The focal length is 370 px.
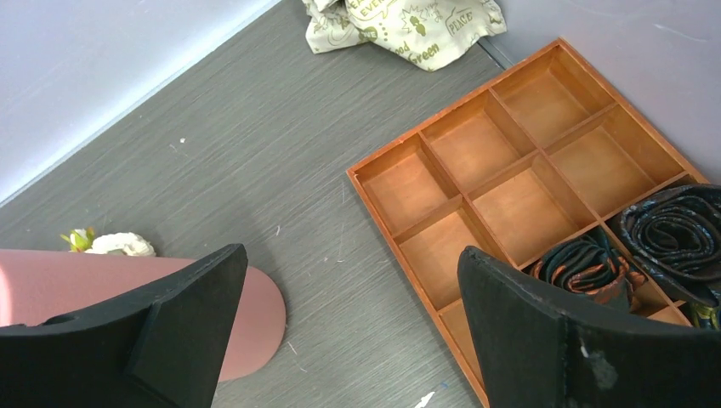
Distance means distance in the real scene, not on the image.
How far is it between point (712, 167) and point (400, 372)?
330mm

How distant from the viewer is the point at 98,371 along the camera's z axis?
0.214ft

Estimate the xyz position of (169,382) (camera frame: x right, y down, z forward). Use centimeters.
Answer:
(-4.6, 4.3, 9.0)

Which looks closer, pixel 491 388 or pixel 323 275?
pixel 491 388

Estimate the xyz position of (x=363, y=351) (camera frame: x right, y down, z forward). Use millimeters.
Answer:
(8, 151, 389)

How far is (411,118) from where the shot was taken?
0.443m

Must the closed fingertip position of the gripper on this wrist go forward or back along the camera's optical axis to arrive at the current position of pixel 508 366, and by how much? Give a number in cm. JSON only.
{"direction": "back", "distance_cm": 4.9}

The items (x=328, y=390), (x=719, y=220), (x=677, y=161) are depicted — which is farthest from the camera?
(x=328, y=390)

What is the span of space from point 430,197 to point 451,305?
0.391 ft

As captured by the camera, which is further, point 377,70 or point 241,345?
point 377,70

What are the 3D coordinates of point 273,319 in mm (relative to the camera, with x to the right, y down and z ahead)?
(-86, 115, 380)

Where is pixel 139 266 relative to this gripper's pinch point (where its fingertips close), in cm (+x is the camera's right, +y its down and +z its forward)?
(-14.9, 2.3, 10.8)

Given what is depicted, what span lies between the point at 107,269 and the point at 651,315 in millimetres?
403

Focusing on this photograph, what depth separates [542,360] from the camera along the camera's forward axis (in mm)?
83

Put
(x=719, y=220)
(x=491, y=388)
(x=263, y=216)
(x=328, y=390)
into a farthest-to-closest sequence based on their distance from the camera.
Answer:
(x=263, y=216), (x=328, y=390), (x=719, y=220), (x=491, y=388)

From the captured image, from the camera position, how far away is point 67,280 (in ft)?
0.658

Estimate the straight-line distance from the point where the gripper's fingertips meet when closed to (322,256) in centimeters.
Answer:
28.2

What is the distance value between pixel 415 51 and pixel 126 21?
385mm

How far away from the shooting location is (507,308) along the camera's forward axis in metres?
0.101

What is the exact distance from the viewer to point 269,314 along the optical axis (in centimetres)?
37.2

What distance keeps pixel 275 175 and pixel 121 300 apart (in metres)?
0.390

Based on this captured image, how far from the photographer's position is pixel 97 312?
8.0cm

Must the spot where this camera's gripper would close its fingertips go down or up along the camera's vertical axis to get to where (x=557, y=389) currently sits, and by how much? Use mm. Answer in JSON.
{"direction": "down", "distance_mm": 20}

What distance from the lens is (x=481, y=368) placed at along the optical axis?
123mm

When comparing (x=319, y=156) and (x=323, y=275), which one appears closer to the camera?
(x=323, y=275)

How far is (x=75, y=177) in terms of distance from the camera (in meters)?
0.559

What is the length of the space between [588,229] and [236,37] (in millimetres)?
523
